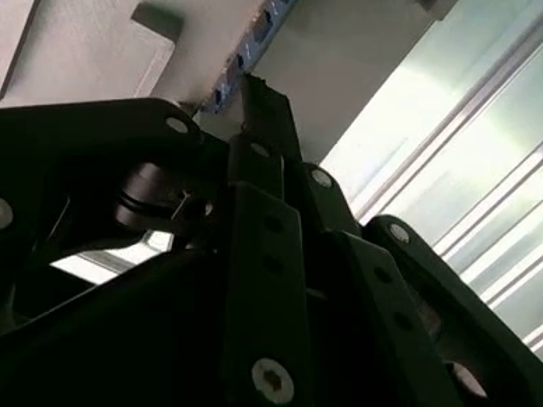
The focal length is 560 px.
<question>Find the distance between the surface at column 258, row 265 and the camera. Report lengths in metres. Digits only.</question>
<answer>0.09</answer>
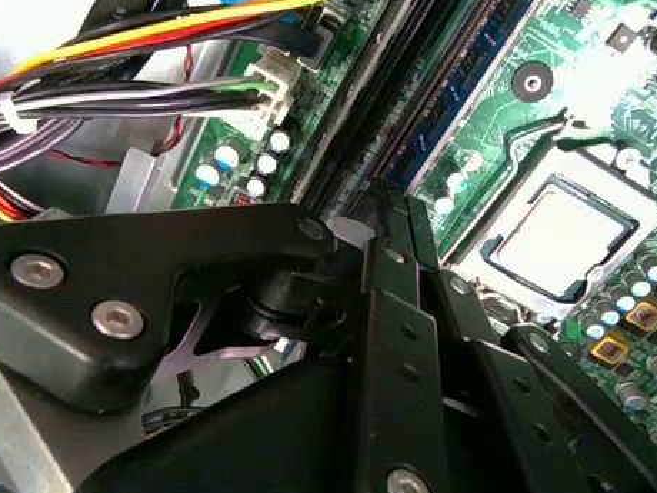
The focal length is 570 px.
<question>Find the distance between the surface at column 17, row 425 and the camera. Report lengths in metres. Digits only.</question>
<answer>0.07</answer>
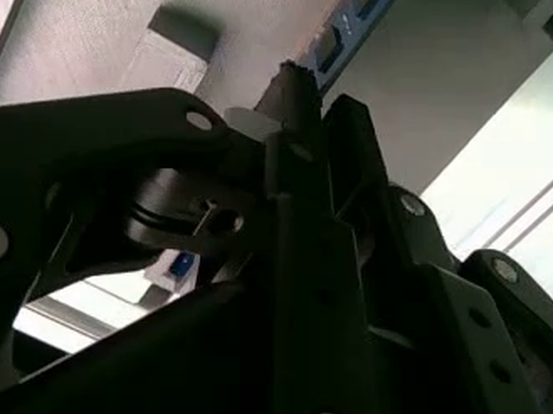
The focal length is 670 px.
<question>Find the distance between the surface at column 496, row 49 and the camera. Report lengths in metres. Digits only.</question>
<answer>0.17</answer>
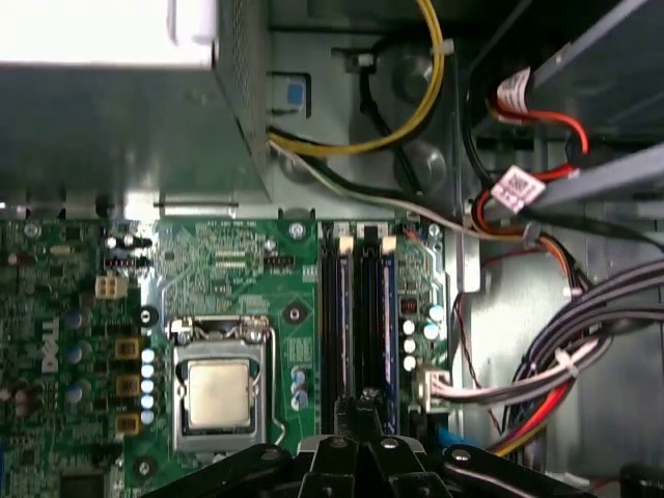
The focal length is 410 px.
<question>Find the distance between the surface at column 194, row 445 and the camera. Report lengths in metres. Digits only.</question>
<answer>0.20</answer>
